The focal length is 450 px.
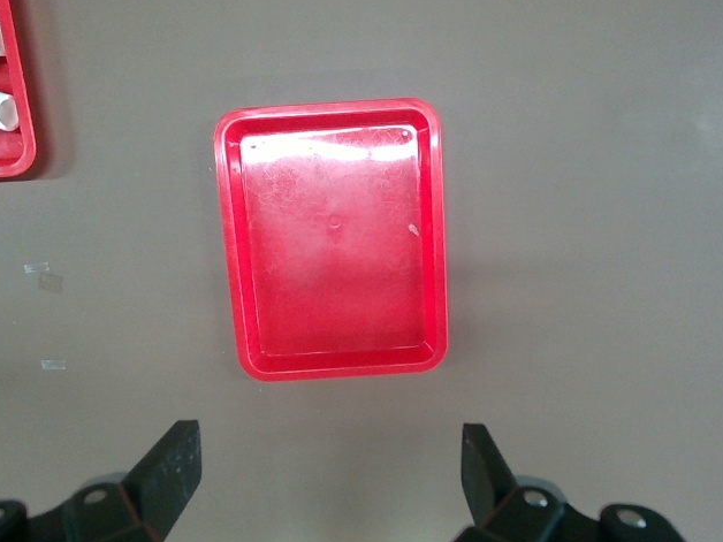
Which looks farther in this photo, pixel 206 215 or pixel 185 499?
pixel 206 215

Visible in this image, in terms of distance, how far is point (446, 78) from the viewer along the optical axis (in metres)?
0.531

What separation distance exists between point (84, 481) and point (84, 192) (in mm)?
401

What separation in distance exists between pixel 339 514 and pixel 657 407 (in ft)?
1.538

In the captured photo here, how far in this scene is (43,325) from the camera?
0.582 meters

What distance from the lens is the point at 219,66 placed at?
0.529 meters

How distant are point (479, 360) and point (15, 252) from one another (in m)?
0.616

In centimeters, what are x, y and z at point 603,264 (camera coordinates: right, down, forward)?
(31.3, -0.9, 57.0)

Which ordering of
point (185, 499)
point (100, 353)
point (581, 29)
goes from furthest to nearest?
point (100, 353)
point (581, 29)
point (185, 499)

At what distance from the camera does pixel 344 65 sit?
20.81 inches

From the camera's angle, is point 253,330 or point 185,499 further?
point 253,330

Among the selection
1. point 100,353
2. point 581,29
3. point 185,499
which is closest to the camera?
point 185,499

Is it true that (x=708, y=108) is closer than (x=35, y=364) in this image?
Yes

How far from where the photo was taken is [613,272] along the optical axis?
0.571m

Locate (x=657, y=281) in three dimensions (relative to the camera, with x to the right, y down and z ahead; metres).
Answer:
(0.387, 0.013, 0.574)

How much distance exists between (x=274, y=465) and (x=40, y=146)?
508mm

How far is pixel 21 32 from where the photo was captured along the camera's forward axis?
52.1 cm

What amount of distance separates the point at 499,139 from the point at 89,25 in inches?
19.85

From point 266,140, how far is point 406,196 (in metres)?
0.184

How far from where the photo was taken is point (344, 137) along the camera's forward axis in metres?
0.541

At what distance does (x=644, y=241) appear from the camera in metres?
0.565

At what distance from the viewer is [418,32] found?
20.56 inches

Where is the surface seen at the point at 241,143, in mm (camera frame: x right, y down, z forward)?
(-146, -155, 541)
